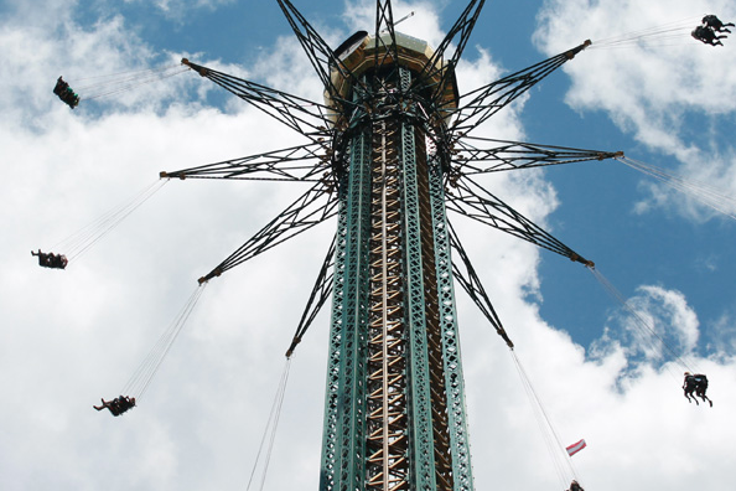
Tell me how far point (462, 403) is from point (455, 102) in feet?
51.8

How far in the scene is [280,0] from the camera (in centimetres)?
3784

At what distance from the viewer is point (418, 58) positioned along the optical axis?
4052 cm

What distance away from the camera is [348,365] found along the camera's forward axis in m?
29.3

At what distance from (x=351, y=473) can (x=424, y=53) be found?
68.0 ft

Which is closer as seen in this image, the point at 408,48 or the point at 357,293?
the point at 357,293

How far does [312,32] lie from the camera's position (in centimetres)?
3878

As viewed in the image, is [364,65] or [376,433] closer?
[376,433]

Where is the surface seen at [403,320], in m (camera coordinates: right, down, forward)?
(1.10, 2.34, 29.72)

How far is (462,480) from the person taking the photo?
87.7ft

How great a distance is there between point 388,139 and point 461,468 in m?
14.3

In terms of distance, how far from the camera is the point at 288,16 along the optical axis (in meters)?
38.3

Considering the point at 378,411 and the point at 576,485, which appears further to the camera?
the point at 576,485

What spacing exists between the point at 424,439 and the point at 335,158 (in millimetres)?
16012

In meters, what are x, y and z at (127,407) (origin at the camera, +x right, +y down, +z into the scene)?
(-8.78, 5.88, 34.62)

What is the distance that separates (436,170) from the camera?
37474 mm

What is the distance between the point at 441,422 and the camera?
28513 millimetres

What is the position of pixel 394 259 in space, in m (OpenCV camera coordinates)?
(0.90, 0.48, 31.99)

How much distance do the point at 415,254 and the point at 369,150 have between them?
6.49m

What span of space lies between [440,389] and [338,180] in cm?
1303

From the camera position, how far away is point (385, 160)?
3580cm
